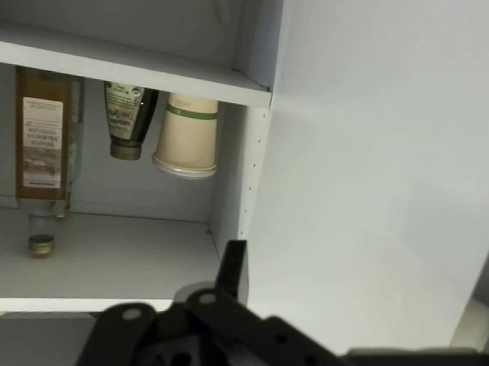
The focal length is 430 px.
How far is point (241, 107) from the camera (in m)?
0.623
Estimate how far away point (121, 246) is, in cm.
65.5
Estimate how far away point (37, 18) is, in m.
0.608
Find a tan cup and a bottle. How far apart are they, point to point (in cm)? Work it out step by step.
Tan cup: pixel (185, 148), depth ~ 56.5 cm
Bottle: pixel (42, 86), depth ~ 49.1 cm
Gap across the image ~ 15.9 cm
Depth gap = 56.5 - 49.1 = 7.4 cm
Total distance = sqrt(gap across the image**2 + depth gap**2) = sqrt(15.9**2 + 7.4**2) = 17.5 cm
